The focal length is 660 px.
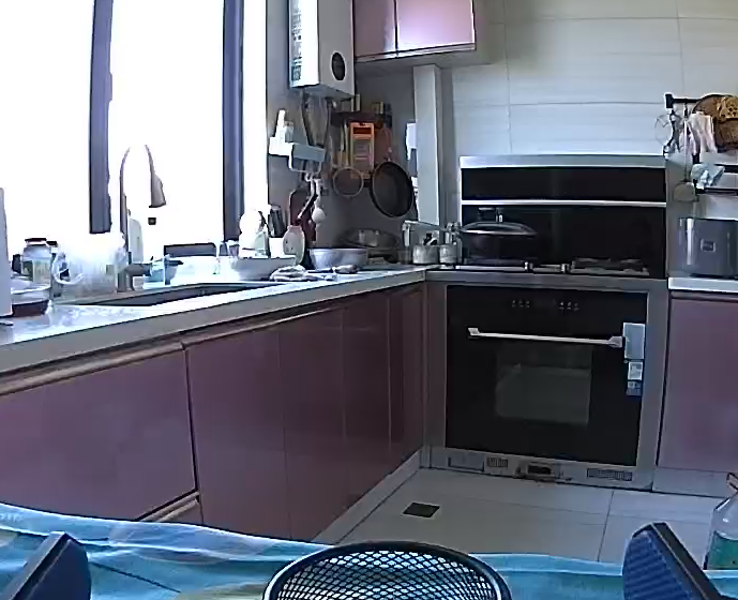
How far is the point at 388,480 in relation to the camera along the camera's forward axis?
227.1 cm

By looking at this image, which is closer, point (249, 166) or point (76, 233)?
point (76, 233)

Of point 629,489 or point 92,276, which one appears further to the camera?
point 629,489

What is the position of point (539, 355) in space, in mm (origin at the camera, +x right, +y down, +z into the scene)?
(623, 196, 2347)

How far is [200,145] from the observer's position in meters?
2.41

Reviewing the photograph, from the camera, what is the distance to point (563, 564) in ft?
1.27

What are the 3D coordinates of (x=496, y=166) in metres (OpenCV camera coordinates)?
(0.550, -0.581, 2.779)

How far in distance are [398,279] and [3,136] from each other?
4.393 feet

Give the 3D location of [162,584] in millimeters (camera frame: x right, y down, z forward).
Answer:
(-134, 183, 384)

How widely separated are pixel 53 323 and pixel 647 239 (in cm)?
222.5

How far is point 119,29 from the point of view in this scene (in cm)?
194.6

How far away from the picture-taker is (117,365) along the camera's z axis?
107.7 cm

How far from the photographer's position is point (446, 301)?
246.8cm

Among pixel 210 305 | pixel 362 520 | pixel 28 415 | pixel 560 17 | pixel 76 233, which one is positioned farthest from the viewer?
pixel 560 17

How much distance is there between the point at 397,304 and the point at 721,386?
1.20m

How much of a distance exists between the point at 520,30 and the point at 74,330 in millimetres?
2488

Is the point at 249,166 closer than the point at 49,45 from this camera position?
No

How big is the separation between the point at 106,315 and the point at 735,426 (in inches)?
80.68

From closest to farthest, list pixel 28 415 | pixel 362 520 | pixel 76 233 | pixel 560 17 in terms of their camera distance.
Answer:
pixel 28 415
pixel 76 233
pixel 362 520
pixel 560 17

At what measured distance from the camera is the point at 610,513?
6.720ft

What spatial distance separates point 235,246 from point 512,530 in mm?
1453

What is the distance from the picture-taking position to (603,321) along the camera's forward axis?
2.23 m

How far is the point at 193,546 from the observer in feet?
1.41
